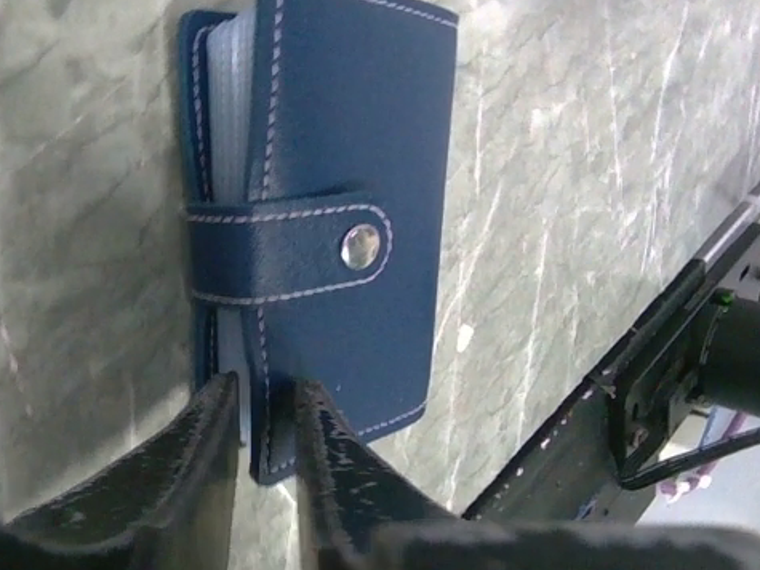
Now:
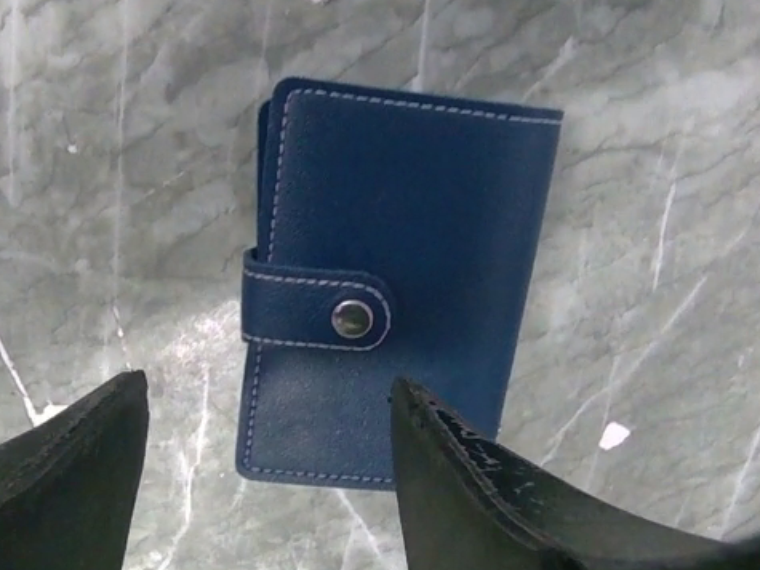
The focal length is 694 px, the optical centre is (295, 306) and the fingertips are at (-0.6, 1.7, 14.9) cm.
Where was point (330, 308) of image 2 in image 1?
[339, 239]
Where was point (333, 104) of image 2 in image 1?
out of view
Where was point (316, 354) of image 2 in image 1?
[323, 300]
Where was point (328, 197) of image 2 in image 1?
[321, 110]
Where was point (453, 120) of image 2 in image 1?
[401, 18]
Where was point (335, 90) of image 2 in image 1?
out of view
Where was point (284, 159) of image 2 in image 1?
[280, 65]
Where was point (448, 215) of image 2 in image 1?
[406, 122]
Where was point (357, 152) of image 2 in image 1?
[341, 55]
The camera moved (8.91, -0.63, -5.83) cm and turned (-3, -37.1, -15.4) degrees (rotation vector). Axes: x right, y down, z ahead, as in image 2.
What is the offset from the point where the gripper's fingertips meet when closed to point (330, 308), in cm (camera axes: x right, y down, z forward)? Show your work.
In image 1: (339, 239)
Lens distortion: small
Without the rotation = (339, 239) rotated by (3, 37.1, 15.4) degrees = (920, 268)
Disparity in x = 920 - 330 = 590 px
Pixels from centre = 920 - 295 = 625 px
Depth = (focal length * move right - pixels from centre * move ahead) / disparity = (694 * 8.91 - 625 * (-5.83)) / 590 = (6183.54 - (-3643.75)) / 590 = 9827.29 / 590 = 16.7 cm
Right of the camera = (x - centre x) * depth / focal length = (330 - 295) * 16.7 / 694 = 0.8 cm
Down from the camera = (y - centre y) * depth / focal length = (308 - 306) * 16.7 / 694 = 0.0 cm
From the fingertips = (right, down, depth) - fingertips = (0.8, 0.0, 16.7) - (-0.6, 1.7, 14.9) = (1.4, -1.7, 1.8) cm
Between the fingers? no
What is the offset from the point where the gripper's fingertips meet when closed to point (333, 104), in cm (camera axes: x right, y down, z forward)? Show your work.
In image 1: out of view, so can't triangulate
Estimated depth ≈ 15.3 cm
Right of the camera = (x - centre x) * depth / focal length = (333 - 295) * 15.3 / 694 = 0.8 cm
Down from the camera = (y - centre y) * depth / focal length = (104 - 306) * 15.3 / 694 = -4.5 cm
From the fingertips = (right, down, depth) - fingertips = (0.8, -4.5, 15.3) - (-0.6, 1.7, 14.9) = (1.4, -6.2, 0.4) cm
Between the fingers? no
